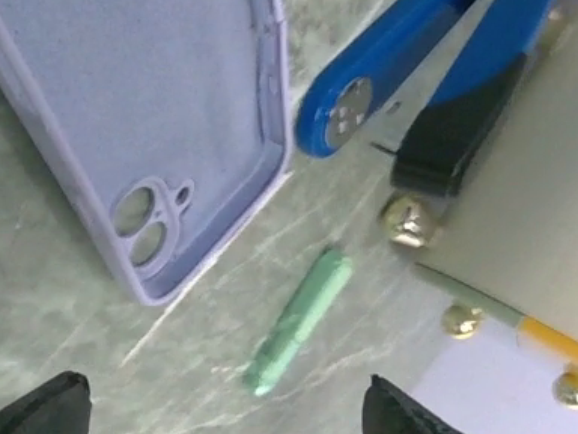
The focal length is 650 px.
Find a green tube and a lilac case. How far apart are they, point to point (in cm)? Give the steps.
Green tube: at (325, 279), depth ~ 32.2 cm
Lilac case: at (131, 41), depth ~ 15.3 cm
Offset in the image plane ~ 8.1 cm
Depth offset = 32.2 - 15.3 = 16.9 cm
Distance = sqrt(offset in the image plane**2 + depth offset**2) = sqrt(8.1**2 + 16.9**2) = 18.7 cm
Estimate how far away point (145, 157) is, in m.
0.180
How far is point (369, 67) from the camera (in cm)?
24.0
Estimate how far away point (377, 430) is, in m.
0.129
